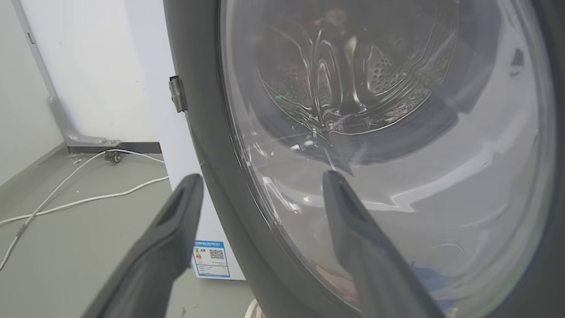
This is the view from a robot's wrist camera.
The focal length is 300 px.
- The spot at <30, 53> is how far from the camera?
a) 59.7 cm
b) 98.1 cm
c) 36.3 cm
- b
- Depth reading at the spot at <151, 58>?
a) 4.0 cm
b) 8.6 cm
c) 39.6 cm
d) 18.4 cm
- c
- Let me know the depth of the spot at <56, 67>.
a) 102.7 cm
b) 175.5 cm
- a
